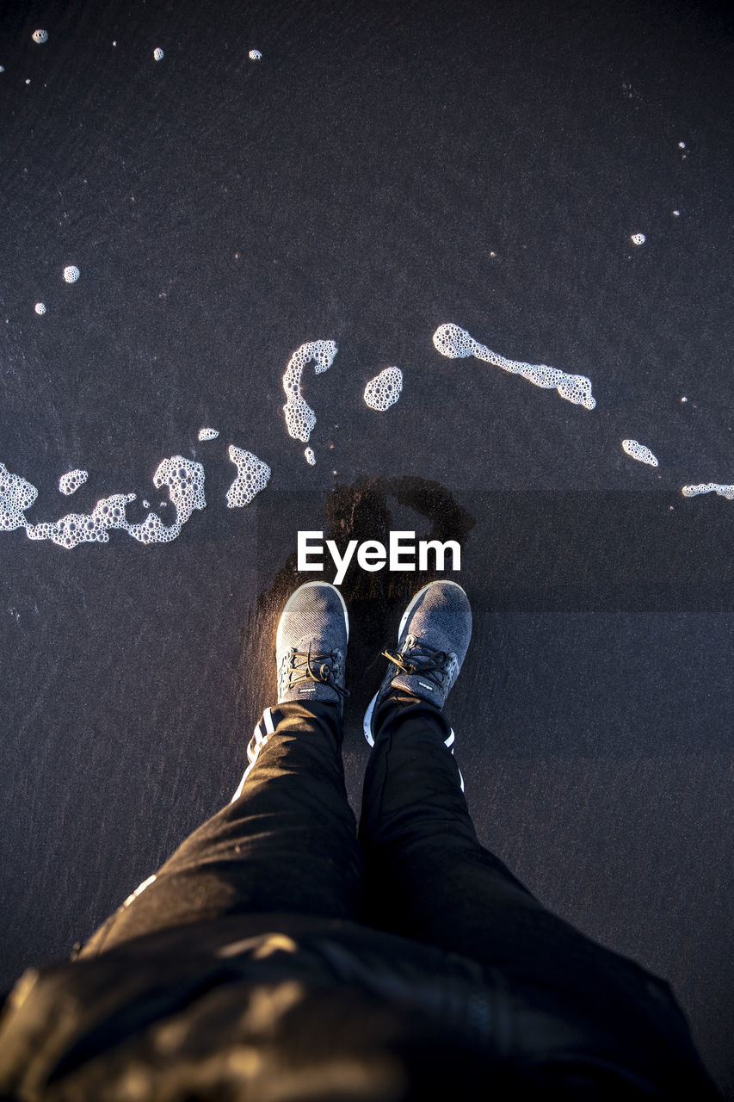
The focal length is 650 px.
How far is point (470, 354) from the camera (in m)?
1.152
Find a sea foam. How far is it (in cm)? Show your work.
Position in the image: (528, 372)
Opposite edges: (433, 334), (595, 400)
Size in the image = √((595 - 433)² + (400 - 334)²) = 175 px
True size ≈ 31.0 cm
Distance from the camera = focal length · true size / size in the image = 650 · 31.0 / 175 = 115.1 cm
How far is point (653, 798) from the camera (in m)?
1.136
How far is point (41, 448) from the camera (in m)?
1.152
